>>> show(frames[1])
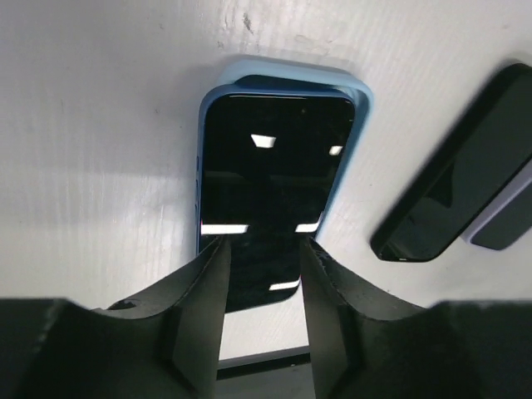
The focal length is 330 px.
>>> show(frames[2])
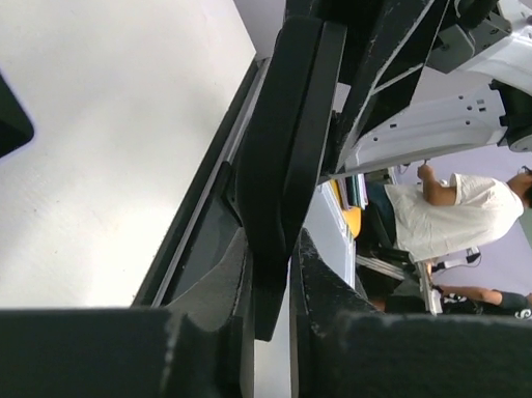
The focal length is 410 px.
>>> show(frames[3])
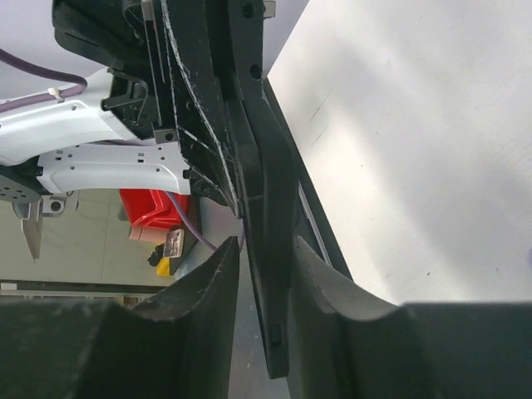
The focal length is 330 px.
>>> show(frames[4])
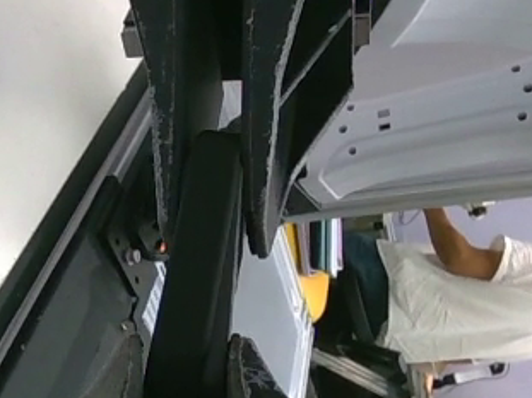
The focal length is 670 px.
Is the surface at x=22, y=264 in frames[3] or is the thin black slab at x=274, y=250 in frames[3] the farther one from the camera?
The surface at x=22, y=264 in frames[3] is deeper.

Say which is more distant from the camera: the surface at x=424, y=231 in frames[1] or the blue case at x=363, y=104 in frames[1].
The surface at x=424, y=231 in frames[1], I'd say.

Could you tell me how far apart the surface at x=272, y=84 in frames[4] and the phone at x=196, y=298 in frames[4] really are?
My estimate is 55 mm.

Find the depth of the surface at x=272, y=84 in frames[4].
Depth: 161 mm.

